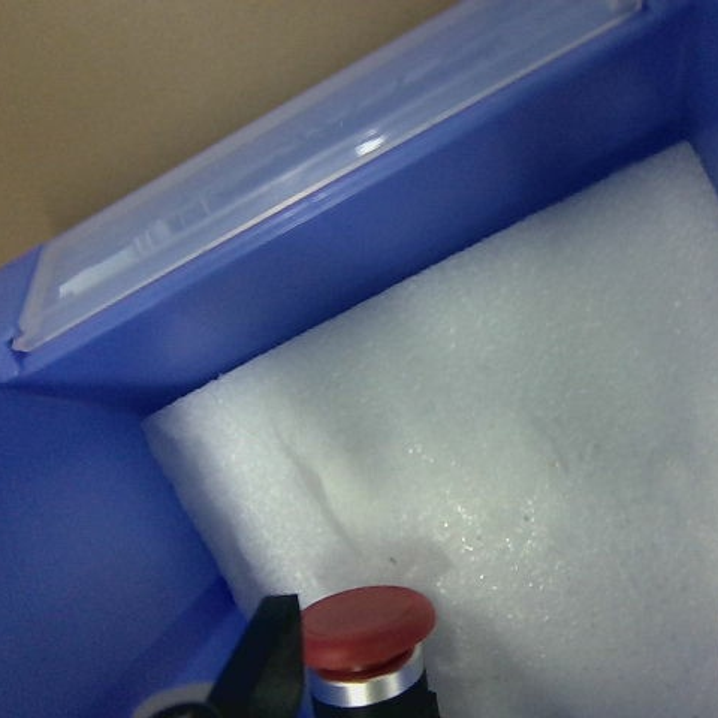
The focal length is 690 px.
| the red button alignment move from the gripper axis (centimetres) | left: 3.5, then down: 0.7 |
